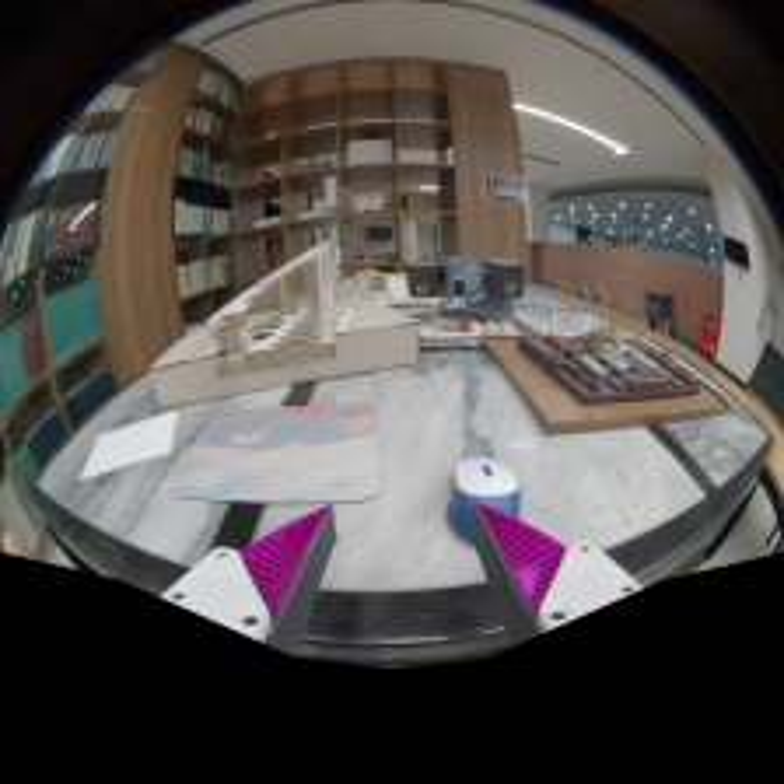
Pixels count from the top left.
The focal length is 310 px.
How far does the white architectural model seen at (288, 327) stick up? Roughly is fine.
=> 21 cm
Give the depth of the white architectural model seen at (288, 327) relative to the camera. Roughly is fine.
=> 52 cm
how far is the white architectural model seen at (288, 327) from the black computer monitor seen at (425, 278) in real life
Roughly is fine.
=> 46 cm
